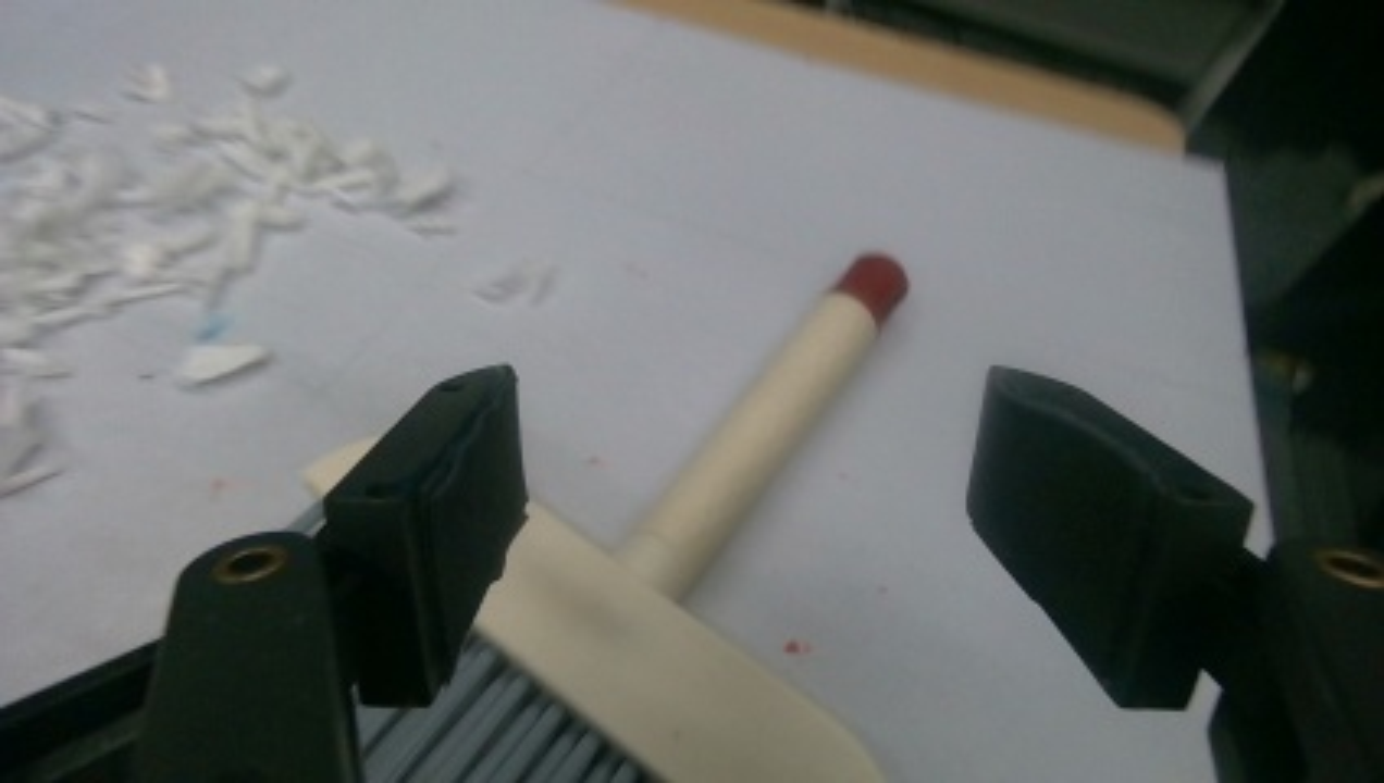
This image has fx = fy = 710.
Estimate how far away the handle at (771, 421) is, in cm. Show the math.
Real size ≈ 2.2 cm
Edges: (742, 399), (799, 442)
Size in pixels = sqrt((799 - 742)^2 + (442 - 399)^2) = 71 px
Depth = focal length * real size / size in pixels = 710 * 2.2 / 71 = 22.0 cm
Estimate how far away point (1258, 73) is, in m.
1.367
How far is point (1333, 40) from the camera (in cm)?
134.9
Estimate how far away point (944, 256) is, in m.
0.281
